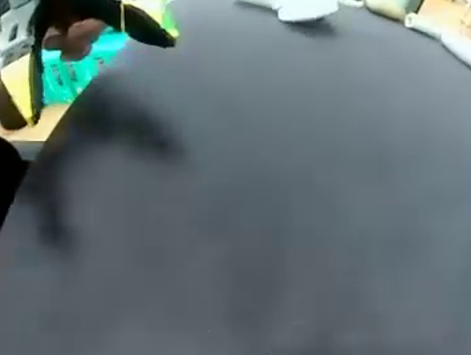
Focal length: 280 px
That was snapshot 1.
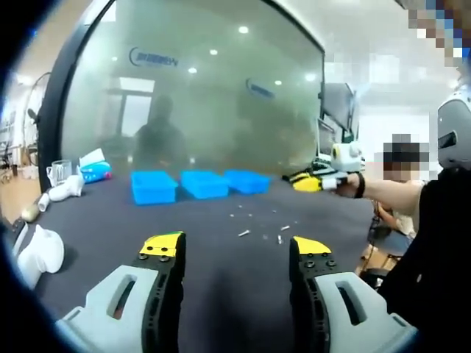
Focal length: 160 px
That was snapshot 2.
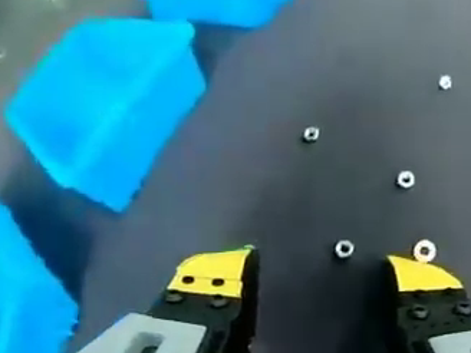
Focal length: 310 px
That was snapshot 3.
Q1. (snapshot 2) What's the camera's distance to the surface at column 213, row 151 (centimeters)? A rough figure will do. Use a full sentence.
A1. The estimated depth of the surface at column 213, row 151 from the camera is 77 cm.

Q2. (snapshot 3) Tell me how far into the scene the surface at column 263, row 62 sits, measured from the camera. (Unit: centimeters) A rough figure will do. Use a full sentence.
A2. The camera is separated from the surface at column 263, row 62 by 21 cm.

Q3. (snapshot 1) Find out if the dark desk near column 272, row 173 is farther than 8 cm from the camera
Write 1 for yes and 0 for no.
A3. 1

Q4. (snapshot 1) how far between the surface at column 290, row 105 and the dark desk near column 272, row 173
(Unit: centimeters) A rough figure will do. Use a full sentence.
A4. The surface at column 290, row 105 and the dark desk near column 272, row 173 are 7 cm apart.

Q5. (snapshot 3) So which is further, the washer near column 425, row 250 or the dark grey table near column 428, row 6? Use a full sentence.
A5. Given the washer near column 425, row 250 and the dark grey table near column 428, row 6, the farther one from the lens is the dark grey table.

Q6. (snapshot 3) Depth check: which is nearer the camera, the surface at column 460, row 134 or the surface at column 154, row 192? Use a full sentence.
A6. Between the surface at column 154, row 192 and the surface at column 460, row 134, the nearer to the camera turns out to be the surface at column 460, row 134.

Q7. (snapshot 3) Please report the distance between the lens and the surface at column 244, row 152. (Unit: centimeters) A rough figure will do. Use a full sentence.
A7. The z-distance from the camera to the surface at column 244, row 152 is 17 cm.

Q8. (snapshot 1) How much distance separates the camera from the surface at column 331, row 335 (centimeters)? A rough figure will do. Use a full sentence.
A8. In camera coordinates, the surface at column 331, row 335 has a depth of 12 cm.

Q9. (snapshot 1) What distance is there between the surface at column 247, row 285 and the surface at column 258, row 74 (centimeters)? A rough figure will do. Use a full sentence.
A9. Between the surface at column 247, row 285 and the surface at column 258, row 74, the distance is 17 cm.

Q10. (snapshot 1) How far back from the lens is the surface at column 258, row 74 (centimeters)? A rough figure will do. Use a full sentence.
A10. The surface at column 258, row 74 sits 23 cm from the camera.

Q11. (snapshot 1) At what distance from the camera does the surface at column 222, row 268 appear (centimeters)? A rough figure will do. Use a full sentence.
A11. The surface at column 222, row 268 is at a depth of 14 cm.

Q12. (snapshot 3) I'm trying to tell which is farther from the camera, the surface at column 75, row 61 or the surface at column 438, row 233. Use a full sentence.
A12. Checking the surface at column 75, row 61 against the surface at column 438, row 233, the farther from the camera turns out to be the surface at column 75, row 61.

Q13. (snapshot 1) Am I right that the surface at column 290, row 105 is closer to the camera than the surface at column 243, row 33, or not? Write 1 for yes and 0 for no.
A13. 1

